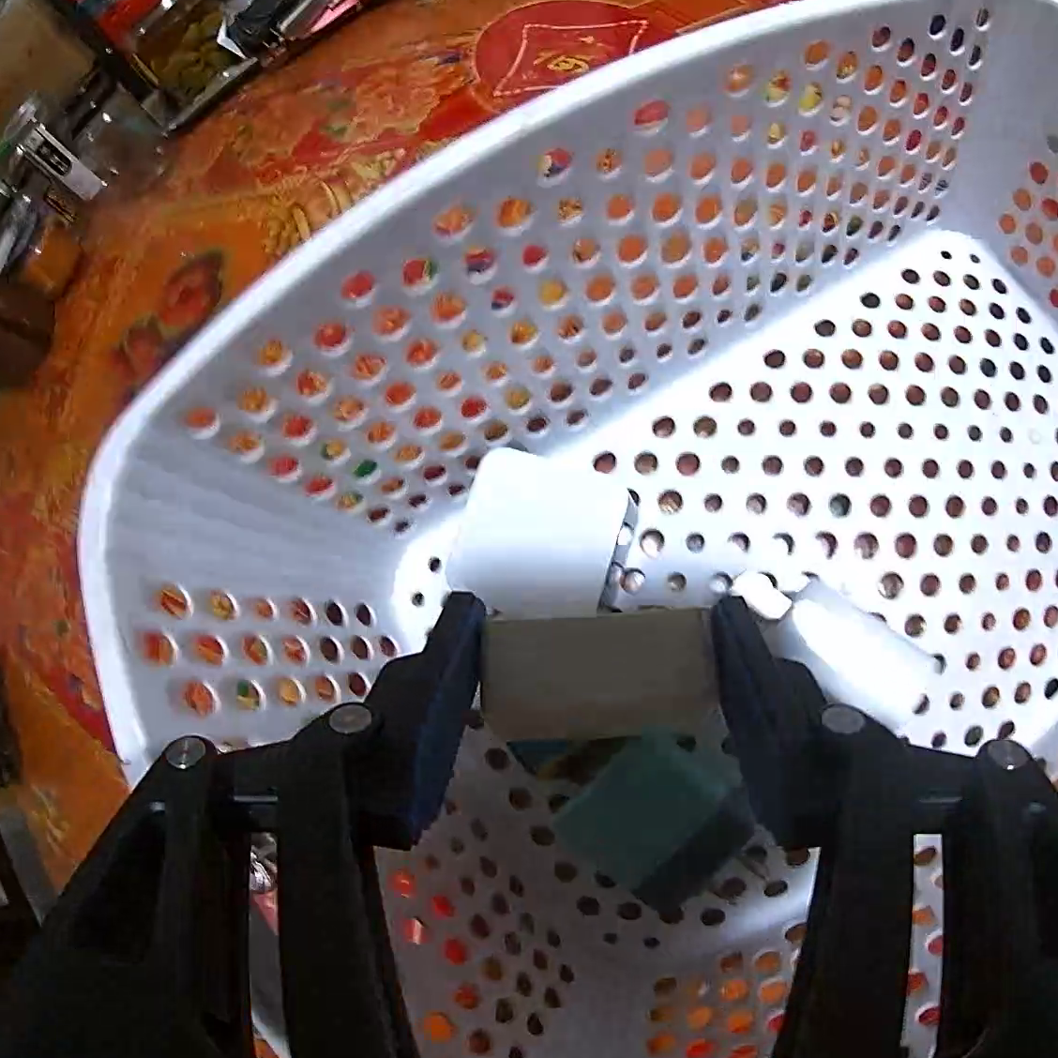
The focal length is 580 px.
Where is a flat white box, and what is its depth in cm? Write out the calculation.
Position in the image: (540, 533)
Opposite edges: (464, 511), (611, 565)
Size in pixels = sqrt((611 - 464)^2 + (565 - 511)^2) = 157 px
Actual size: about 4.9 cm
Distance from the camera = focal length * actual size / size in pixels = 580 * 4.9 / 157 = 18.1 cm
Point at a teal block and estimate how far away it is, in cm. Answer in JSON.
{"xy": [659, 818], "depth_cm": 14.4}
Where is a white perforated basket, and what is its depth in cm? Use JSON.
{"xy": [706, 105], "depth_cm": 10.8}
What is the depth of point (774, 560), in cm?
18.0
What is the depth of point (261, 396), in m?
0.115
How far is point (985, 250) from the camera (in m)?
0.192
